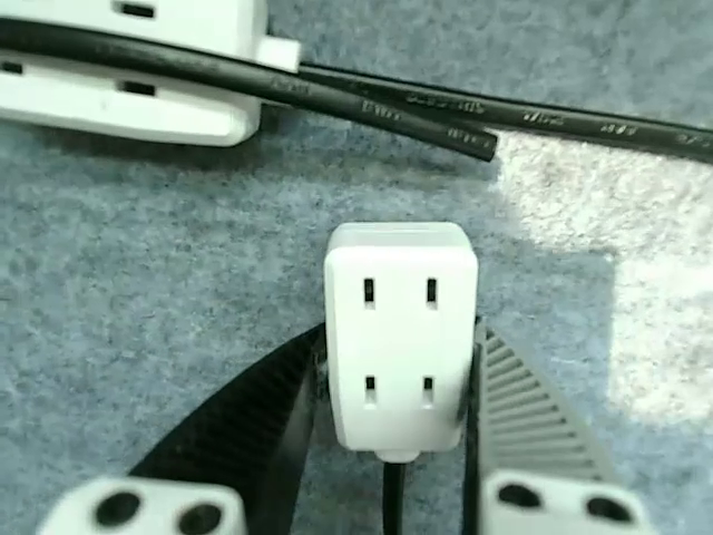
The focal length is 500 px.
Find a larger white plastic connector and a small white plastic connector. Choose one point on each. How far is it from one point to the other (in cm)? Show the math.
Larger white plastic connector: pixel (42, 91), depth ≈ 8.6 cm
Small white plastic connector: pixel (399, 279), depth ≈ 9.8 cm
Difference in the image plane ≈ 7.0 cm
Depth difference = 9.8 − 8.6 = 1.2 cm
Distance = √(difference in the image plane² + depth difference²) = √(7.0² + 1.2²) = 7.1 cm
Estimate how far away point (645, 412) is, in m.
0.12
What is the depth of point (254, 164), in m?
0.11
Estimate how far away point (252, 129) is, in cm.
9.4
